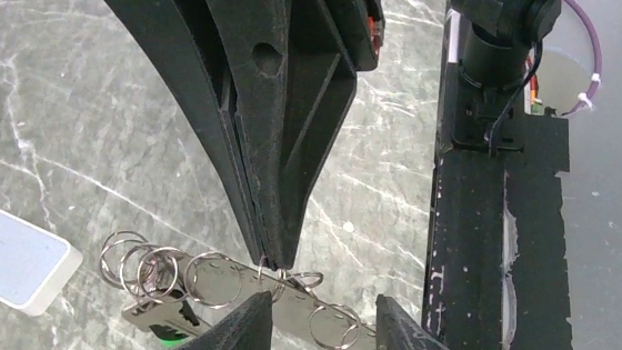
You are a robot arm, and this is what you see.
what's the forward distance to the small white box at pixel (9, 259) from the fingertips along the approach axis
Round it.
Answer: About 7 inches
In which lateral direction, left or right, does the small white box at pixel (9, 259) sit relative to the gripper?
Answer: Left
